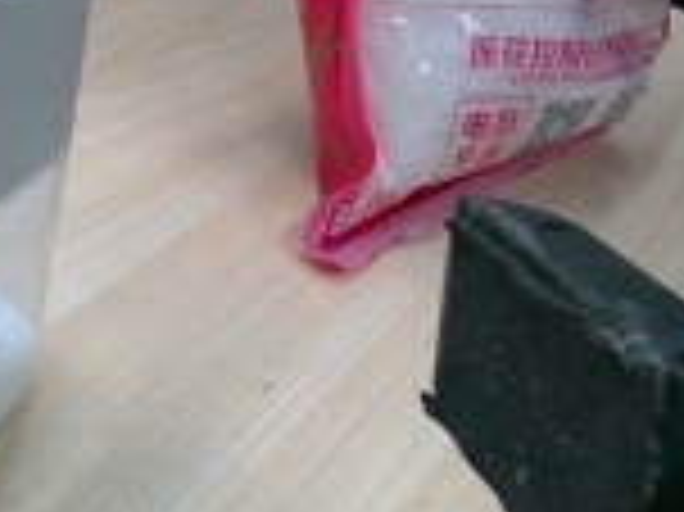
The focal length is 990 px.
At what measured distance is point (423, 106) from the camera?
0.266 m

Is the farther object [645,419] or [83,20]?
[83,20]

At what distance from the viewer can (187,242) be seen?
25.5cm

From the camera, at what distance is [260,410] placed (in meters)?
0.220

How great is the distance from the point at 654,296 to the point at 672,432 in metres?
0.015

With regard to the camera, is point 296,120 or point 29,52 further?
point 296,120

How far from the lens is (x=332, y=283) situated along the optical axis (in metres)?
0.261

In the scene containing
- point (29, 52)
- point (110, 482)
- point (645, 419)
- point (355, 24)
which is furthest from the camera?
point (355, 24)

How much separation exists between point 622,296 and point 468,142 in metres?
0.189

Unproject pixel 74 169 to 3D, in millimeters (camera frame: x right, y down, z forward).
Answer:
(-73, -24, 263)

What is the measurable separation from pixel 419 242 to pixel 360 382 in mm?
62

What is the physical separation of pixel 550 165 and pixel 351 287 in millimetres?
109

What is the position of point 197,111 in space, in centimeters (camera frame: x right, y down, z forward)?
(-4.5, -4.5, 30.5)

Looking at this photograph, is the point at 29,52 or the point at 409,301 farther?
the point at 409,301

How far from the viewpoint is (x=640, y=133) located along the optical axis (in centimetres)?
37.9

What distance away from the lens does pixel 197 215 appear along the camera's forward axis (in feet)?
0.871

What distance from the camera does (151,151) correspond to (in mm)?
281

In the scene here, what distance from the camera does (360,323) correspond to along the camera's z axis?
0.252 m

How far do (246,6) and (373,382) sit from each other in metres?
0.187

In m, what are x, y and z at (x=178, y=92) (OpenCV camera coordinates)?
(-0.052, -0.052, 0.310)

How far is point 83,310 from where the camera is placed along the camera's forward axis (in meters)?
0.224

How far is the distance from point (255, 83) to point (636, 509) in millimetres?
264

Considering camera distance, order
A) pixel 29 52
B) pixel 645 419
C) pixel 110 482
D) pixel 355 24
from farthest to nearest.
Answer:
pixel 355 24 > pixel 110 482 > pixel 29 52 > pixel 645 419
